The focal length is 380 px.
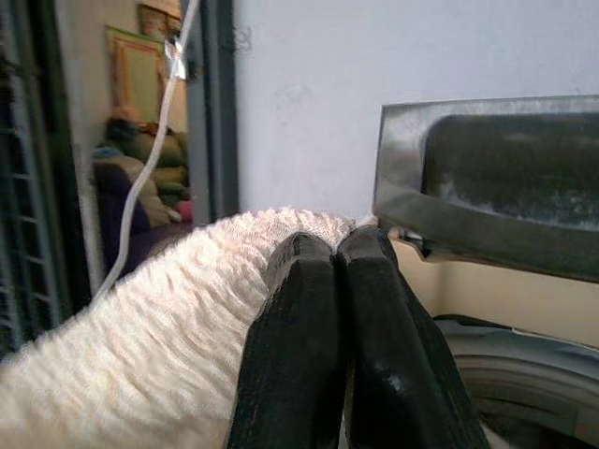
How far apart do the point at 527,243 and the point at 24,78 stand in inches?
49.18

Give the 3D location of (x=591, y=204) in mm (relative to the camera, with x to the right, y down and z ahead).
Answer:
(262, -16, 338)

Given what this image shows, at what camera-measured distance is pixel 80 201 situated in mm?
1204

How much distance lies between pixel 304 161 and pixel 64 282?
94.9 cm

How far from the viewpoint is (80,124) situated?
3.740 ft

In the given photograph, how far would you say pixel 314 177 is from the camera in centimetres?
67.9

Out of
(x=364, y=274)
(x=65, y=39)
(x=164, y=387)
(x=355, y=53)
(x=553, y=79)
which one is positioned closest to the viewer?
(x=364, y=274)

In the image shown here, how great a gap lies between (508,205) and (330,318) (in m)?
0.374

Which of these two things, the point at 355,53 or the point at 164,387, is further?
the point at 355,53

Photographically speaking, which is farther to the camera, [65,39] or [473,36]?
[65,39]

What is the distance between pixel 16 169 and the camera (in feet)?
3.742

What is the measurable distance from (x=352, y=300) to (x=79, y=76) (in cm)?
131.0

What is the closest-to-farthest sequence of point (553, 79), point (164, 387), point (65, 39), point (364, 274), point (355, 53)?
point (364, 274) → point (164, 387) → point (553, 79) → point (355, 53) → point (65, 39)

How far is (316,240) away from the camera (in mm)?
90

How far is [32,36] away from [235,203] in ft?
2.654

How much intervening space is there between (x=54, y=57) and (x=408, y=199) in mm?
1124

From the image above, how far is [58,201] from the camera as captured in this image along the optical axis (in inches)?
45.55

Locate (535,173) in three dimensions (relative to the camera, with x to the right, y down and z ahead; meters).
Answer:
(0.227, -0.047, 0.362)

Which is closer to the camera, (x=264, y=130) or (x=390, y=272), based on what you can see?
(x=390, y=272)

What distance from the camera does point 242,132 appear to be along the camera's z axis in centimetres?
72.9

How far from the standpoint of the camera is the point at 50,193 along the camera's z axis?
1.131 m

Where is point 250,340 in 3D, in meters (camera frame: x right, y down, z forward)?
(-0.008, 0.019, 0.062)

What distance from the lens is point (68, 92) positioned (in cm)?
110.4
